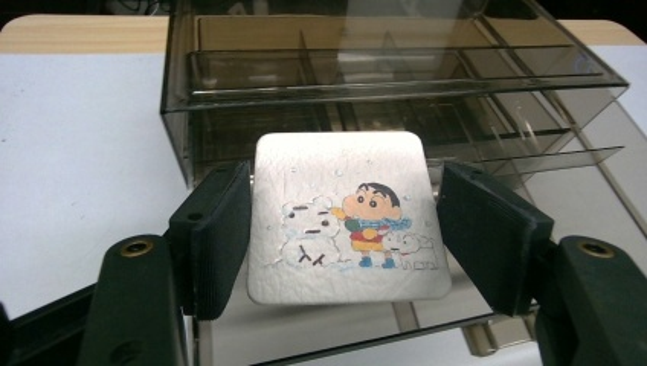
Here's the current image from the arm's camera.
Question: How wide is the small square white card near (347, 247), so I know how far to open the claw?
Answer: Roughly 5.1 cm

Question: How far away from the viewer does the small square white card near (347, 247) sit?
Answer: Roughly 8.8 cm

